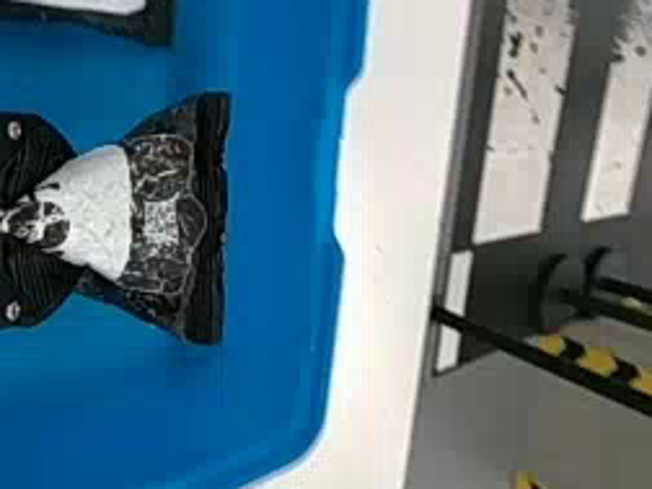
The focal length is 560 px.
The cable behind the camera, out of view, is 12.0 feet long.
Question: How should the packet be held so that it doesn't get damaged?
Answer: Gently, without squeezing too hard

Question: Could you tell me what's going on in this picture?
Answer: A black gripper is pinching a black and white packet over a blue bin, with part of another dark item visible at the top left. The bin sits on a white surface. On the right there are black bars, some with yellow and black stripes, over a grey floor.

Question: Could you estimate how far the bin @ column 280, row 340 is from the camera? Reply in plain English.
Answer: Roughly 0.306 meters from the viewpoint.

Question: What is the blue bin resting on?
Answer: A white surface

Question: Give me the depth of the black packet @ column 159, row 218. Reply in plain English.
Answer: 0.163 meters or so.

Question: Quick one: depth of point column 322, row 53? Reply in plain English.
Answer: Somewhere near 0.259 meters.

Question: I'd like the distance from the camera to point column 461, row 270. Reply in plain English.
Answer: Around 1.907 meters.

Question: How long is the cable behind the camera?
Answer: 12.0 feet

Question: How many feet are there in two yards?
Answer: There are six feet in two yards.

